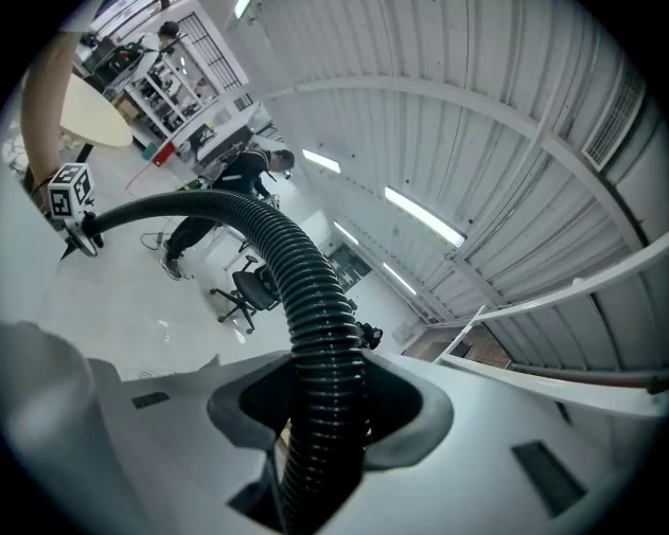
Input: Is it the surface at (315, 199) or the surface at (252, 350) that's closer to the camera? Use a full sentence.
Output: The surface at (315, 199) and the surface at (252, 350) differ in depth, and the closer of them is the surface at (252, 350).
Input: Which has the lower depth value, the surface at (397, 162) or the surface at (418, 223)? Use a full sentence.
Output: Comparing the surface at (397, 162) with the surface at (418, 223), the nearer to the camera is the surface at (397, 162).
Input: Figure out whether the surface at (474, 218) or the surface at (330, 217) is nearer the camera. Use a full sentence.
Output: In the depth comparison of the surface at (330, 217) and the surface at (474, 218), the closer one is the surface at (474, 218).
